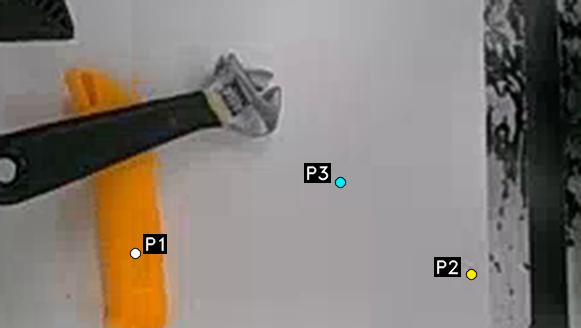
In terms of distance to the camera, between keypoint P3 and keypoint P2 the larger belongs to keypoint P2.
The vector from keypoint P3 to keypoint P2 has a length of 172 mm.
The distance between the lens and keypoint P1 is 259 mm.
